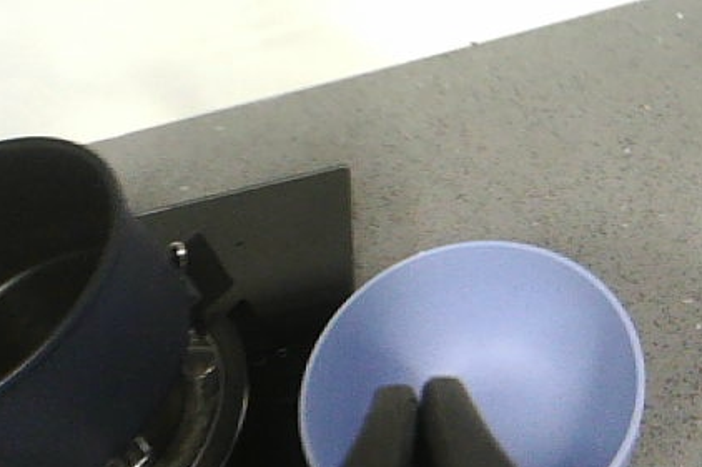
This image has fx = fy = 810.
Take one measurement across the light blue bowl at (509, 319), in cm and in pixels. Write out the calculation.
Actual size ≈ 14.9 cm
Opposite edges: (315, 346), (643, 402)
Apparent size = √((643 - 315)² + (402 - 346)²) = 333 px
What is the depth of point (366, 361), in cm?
40.3
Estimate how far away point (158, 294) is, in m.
0.390
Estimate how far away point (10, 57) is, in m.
0.598
